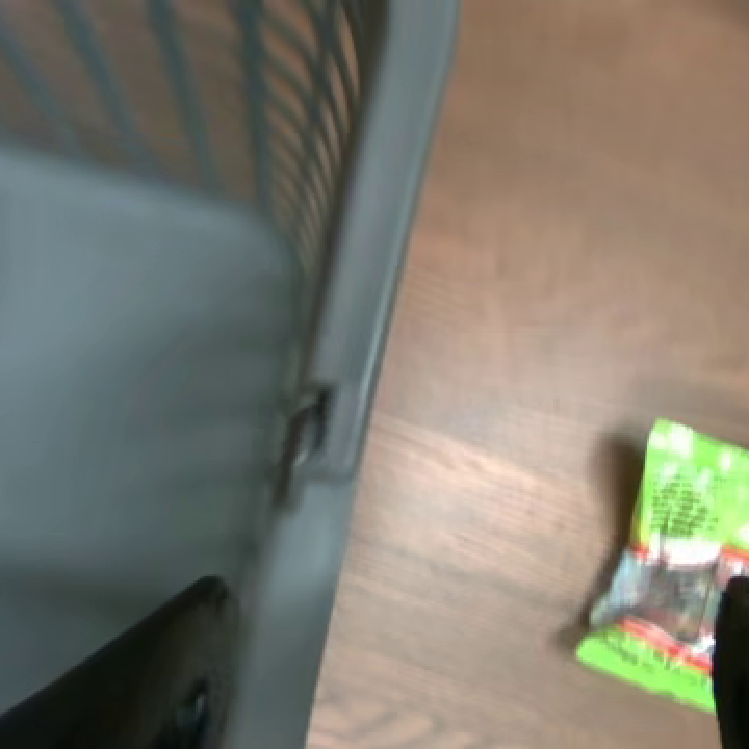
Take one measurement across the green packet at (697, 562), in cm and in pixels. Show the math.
True size ≈ 15.8 cm
Opposite edges: (653, 692), (736, 448)
Size in pixels = sqrt((736 - 653)^2 + (692 - 448)^2) = 258 px
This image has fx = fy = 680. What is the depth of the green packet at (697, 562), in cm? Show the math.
Depth = focal length * true size / size in pixels = 680 * 15.8 / 258 = 41.6 cm
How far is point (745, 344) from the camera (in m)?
0.469
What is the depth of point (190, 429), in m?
0.366
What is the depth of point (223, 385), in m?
0.373
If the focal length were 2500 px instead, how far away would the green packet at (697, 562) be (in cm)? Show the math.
Depth = focal length * true size / size in pixels = 2500 * 15.8 / 258 = 153.1 cm
